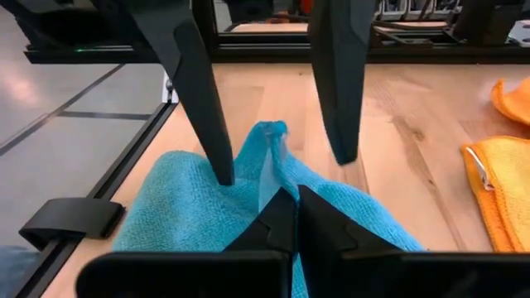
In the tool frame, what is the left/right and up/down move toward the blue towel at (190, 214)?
left by 0.055m; down by 0.035m
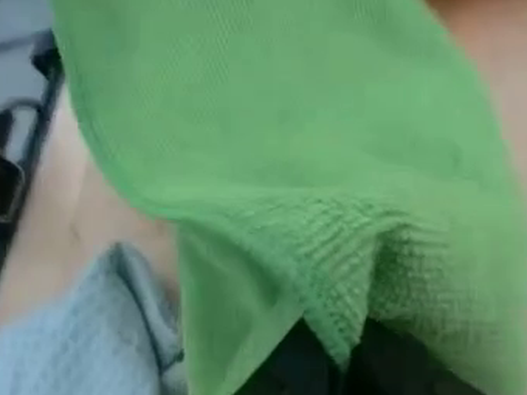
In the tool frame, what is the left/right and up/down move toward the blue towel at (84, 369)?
left by 0.098m; down by 0.075m
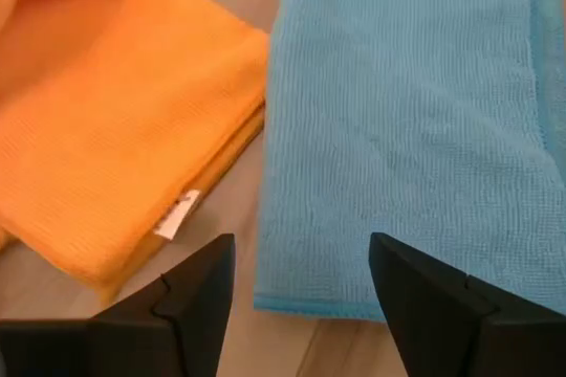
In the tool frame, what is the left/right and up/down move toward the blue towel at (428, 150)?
right by 0.061m; up by 0.020m
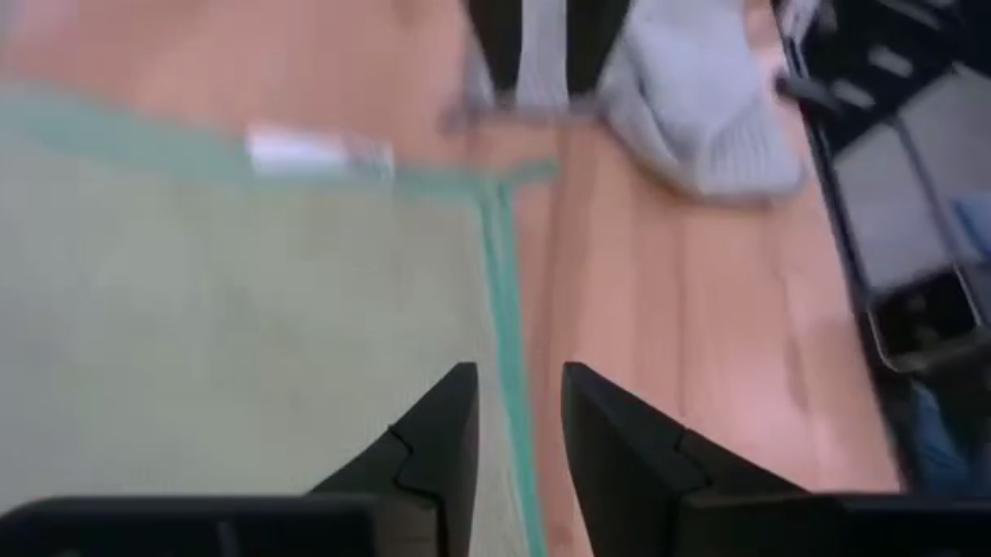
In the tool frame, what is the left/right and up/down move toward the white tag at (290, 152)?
left by 0.091m; up by 0.037m
